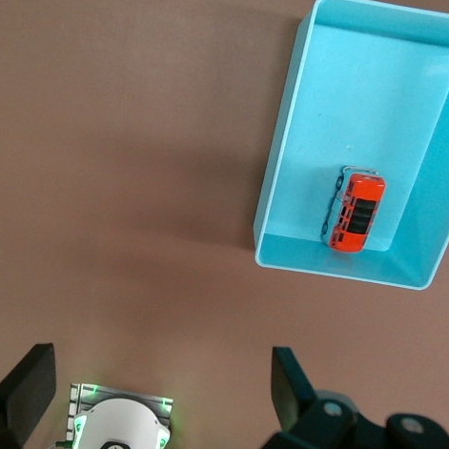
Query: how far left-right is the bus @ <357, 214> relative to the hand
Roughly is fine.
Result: The TCP must translate sideways to align with the bus @ <357, 214>, by 10 inches right.
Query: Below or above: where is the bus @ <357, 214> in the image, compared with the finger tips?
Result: In the image, the bus @ <357, 214> is above the finger tips.
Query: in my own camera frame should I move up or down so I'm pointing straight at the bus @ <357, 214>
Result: To aim directly at the bus @ <357, 214>, the end effector must shift, in its own camera frame, up.
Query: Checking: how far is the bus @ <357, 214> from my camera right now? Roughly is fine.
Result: As far as I can tell, the bus @ <357, 214> is 20 inches from the camera.
